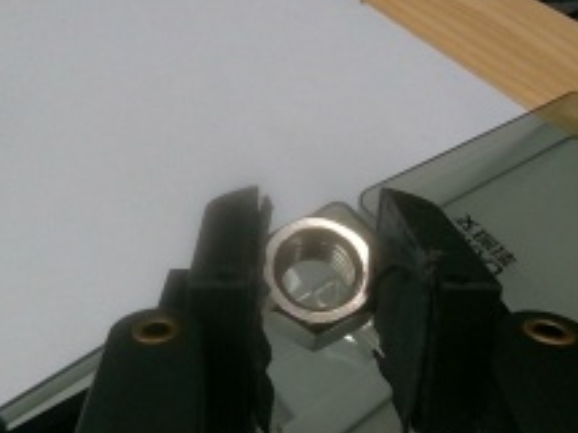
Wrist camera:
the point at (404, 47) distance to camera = 30 centimetres
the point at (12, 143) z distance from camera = 27 centimetres
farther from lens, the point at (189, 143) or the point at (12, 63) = the point at (12, 63)
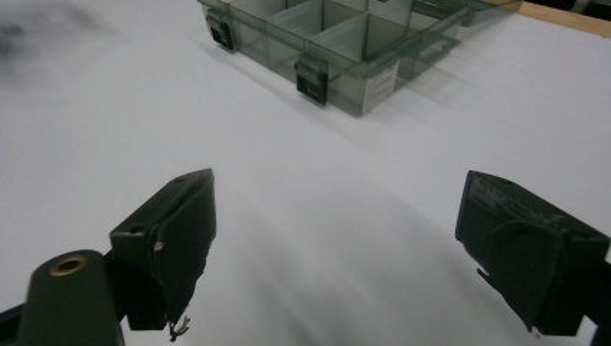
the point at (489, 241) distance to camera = 8 centimetres
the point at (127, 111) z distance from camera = 23 centimetres
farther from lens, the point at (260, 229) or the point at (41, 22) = the point at (41, 22)
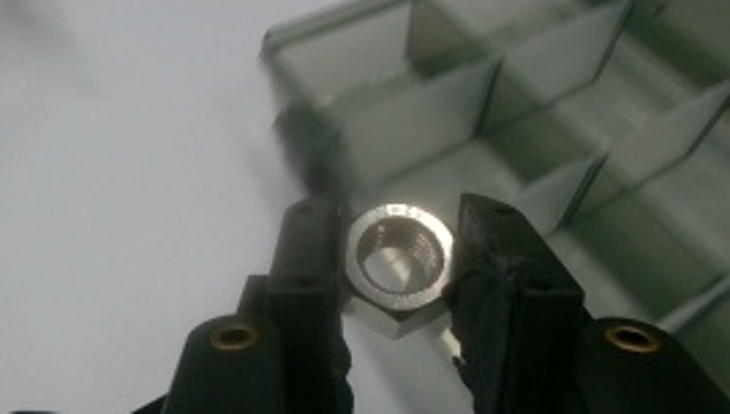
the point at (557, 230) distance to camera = 21 centimetres
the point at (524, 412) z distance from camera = 8 centimetres
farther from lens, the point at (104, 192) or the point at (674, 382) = the point at (104, 192)
